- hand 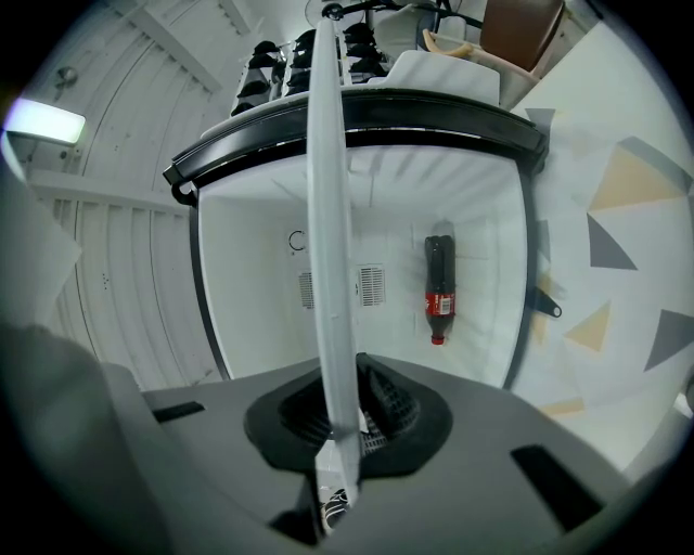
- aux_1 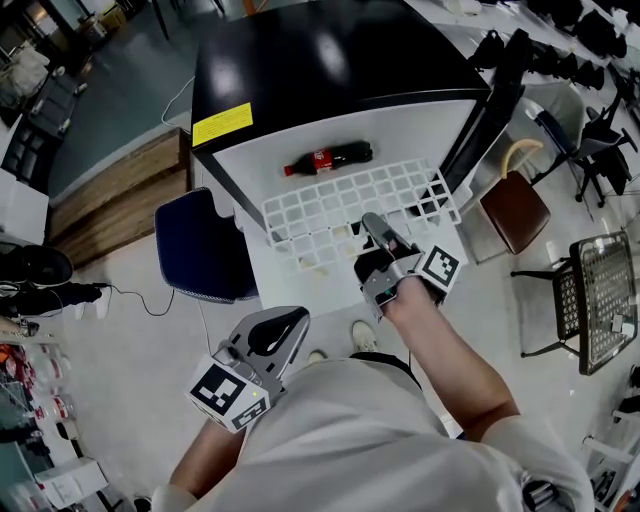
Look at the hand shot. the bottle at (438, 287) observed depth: 30.3 cm
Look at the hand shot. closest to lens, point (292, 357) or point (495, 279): point (495, 279)
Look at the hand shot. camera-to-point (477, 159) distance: 13.7 cm
